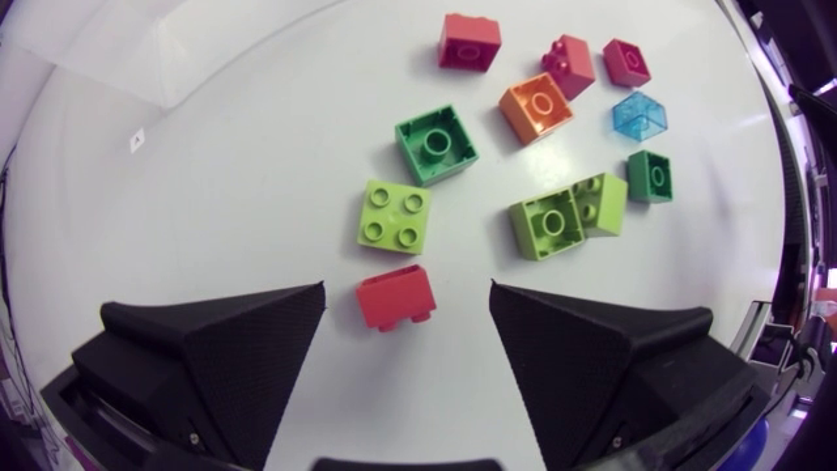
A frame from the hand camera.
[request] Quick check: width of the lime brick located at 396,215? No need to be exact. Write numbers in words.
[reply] three centimetres
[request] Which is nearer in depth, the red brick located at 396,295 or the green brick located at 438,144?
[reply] the red brick
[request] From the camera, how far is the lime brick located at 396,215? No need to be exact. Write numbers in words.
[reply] fourteen centimetres
